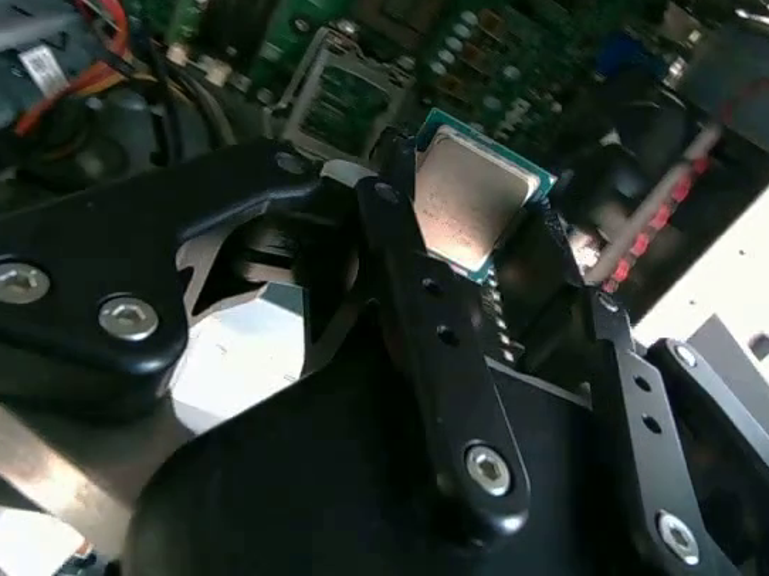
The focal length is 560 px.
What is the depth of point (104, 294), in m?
0.065
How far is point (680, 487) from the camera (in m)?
0.076
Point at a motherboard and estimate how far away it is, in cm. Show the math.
Location: (335, 7)
Endpoints: (153, 26), (705, 26)
Size in pixels = 705 - 153 = 552 px
True size ~ 27.5 cm
Distance = focal length * true size / size in pixels = 560 * 27.5 / 552 = 27.9 cm
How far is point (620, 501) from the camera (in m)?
0.071
